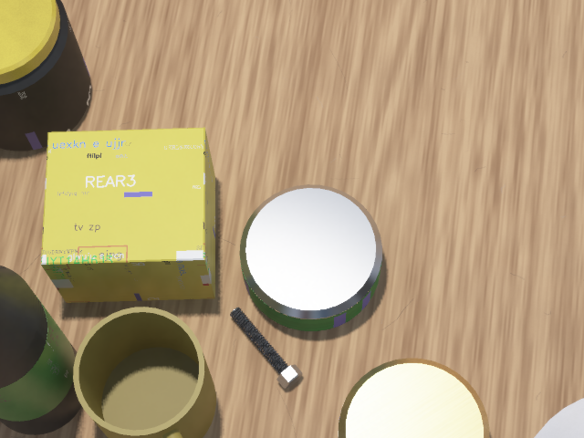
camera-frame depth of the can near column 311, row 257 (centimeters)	71.5
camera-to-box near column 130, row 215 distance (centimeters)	68.5
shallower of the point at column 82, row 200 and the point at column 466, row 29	point at column 82, row 200
